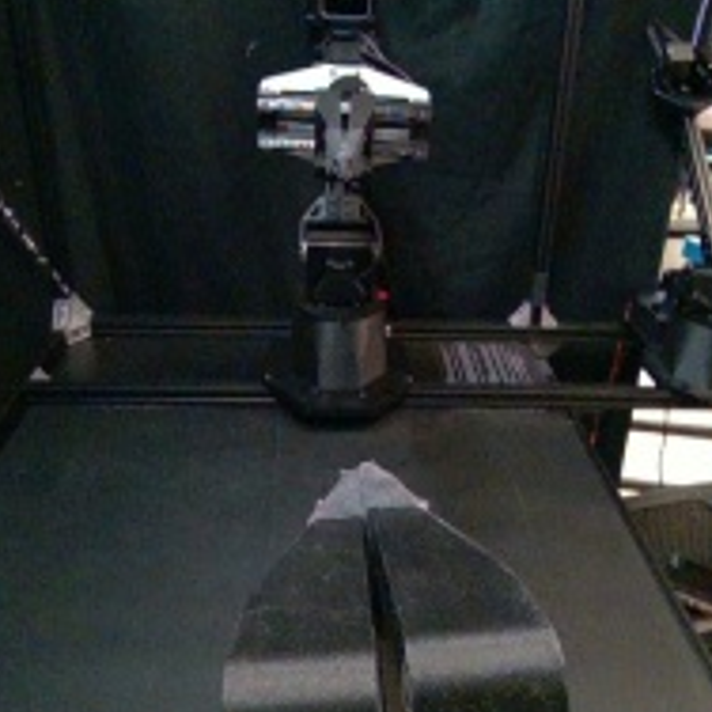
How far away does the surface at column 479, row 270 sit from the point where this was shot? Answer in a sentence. Seen from the camera, the surface at column 479, row 270 lies at a depth of 103.6 cm.
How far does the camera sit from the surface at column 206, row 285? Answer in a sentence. Seen from the camera, the surface at column 206, row 285 lies at a depth of 102.5 cm.
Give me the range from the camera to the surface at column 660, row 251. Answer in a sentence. The scene depth at the surface at column 660, row 251 is 104.2 cm.
